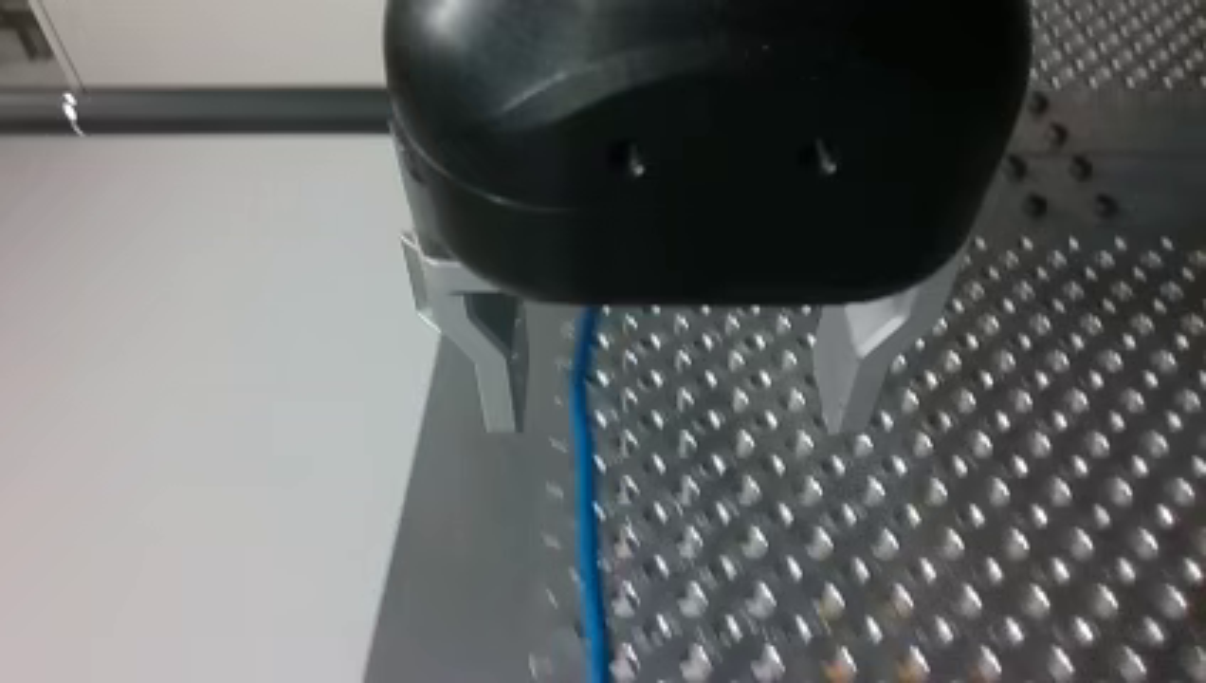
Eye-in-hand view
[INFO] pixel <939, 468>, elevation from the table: 0.0 centimeters
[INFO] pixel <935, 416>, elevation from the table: 0.0 centimeters
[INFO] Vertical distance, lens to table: 22.2 centimeters
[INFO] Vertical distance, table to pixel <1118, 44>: 1.6 centimeters
